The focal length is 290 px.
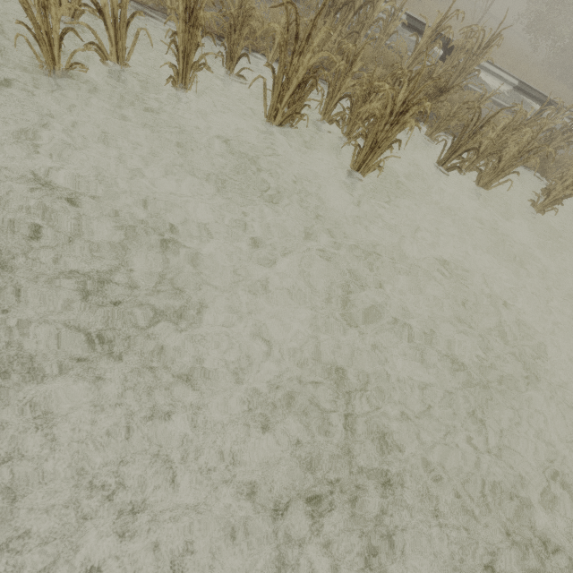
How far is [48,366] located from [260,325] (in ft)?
6.04

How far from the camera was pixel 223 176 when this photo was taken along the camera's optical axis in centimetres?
415

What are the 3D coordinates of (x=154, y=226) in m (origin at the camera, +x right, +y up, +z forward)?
(-1.52, 0.69, 3.29)

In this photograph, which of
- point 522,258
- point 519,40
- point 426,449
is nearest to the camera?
point 426,449

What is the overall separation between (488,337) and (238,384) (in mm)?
4064

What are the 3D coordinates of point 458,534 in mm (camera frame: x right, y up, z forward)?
(1686, -2430, 2803)

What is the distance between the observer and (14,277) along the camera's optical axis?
249cm

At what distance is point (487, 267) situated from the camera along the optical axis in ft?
18.5

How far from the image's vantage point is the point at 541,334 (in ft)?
16.8

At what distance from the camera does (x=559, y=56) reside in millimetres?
23719

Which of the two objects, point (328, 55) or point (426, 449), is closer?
point (426, 449)

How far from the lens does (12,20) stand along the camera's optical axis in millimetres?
4102

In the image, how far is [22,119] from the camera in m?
3.34

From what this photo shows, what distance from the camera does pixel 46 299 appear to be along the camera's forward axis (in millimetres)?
2504

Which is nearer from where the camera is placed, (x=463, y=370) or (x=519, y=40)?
(x=463, y=370)

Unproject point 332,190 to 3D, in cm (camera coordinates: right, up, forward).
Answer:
(81, 169, 502)

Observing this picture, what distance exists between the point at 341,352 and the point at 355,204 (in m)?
2.85

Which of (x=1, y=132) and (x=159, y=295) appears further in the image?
(x=1, y=132)

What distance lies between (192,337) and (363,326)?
2.12 meters

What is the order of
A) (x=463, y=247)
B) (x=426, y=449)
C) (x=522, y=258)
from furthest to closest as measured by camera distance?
(x=522, y=258) > (x=463, y=247) > (x=426, y=449)

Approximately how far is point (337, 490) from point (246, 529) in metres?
0.87

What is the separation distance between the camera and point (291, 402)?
286cm

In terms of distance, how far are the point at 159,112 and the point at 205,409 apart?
169 inches
